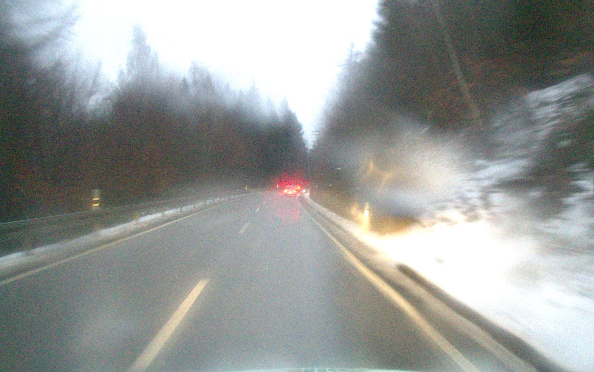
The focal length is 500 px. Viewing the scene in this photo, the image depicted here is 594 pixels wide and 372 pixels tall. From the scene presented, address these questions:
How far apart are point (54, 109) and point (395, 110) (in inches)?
942

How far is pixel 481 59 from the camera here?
1585cm

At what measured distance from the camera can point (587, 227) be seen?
26.9 ft

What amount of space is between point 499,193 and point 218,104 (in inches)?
2159

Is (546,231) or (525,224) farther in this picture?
(525,224)

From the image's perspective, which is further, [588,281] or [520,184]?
[520,184]

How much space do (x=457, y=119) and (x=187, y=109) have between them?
33729 mm

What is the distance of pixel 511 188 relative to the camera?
1218 cm

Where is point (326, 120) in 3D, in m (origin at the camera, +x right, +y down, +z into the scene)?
(2.81, -6.73, 56.45)

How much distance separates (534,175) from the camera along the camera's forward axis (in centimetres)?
1064

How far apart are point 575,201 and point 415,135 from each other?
23.5 meters

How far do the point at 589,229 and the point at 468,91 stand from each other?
11.2 metres

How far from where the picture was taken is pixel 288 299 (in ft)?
22.5

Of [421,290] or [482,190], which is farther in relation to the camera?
[482,190]

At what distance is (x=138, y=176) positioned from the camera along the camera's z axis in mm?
33164

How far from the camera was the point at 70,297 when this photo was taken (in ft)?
22.1

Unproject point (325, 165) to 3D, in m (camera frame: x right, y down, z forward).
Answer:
(2.06, -1.42, 42.86)

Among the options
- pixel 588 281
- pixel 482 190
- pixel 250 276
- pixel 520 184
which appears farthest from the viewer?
pixel 482 190

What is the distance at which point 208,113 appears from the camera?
56004 mm

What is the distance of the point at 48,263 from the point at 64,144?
13.3 metres

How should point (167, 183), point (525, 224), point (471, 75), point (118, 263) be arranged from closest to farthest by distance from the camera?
point (118, 263), point (525, 224), point (471, 75), point (167, 183)

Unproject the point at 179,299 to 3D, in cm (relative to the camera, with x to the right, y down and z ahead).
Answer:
(-165, 150, 671)

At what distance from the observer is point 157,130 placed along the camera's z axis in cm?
3656
